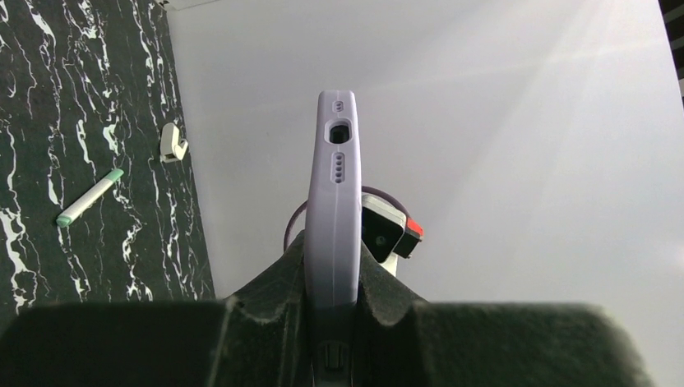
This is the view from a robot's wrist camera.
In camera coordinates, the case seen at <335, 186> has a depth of 9.0 cm.
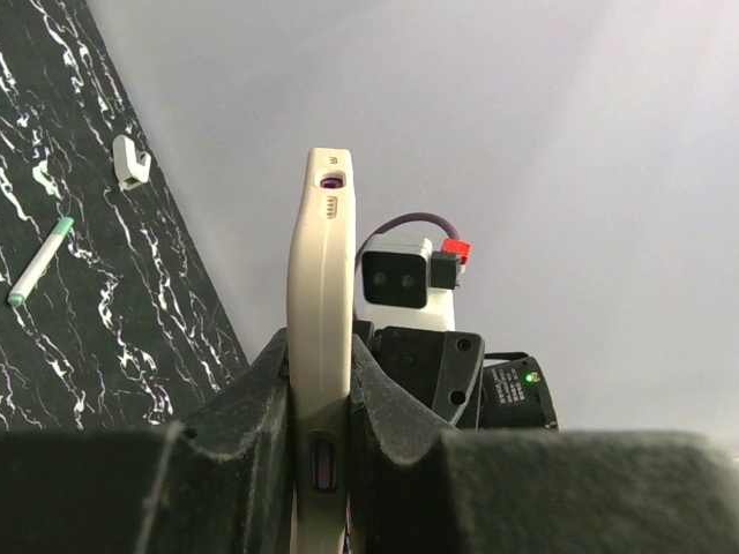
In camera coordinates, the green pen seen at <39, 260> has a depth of 43.2 cm.
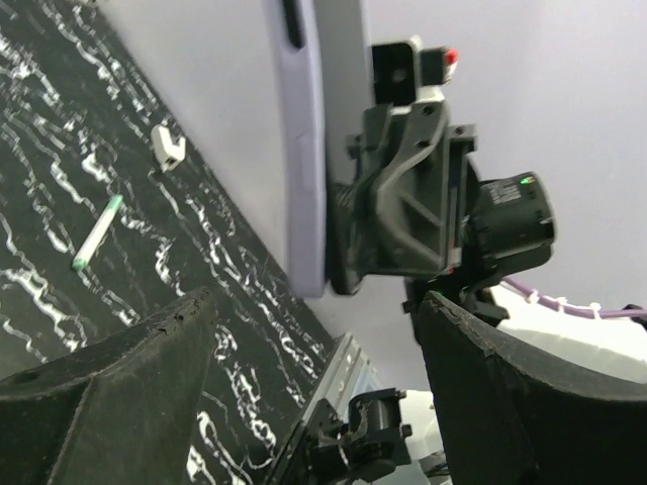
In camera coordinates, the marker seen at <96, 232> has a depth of 47.3 cm.
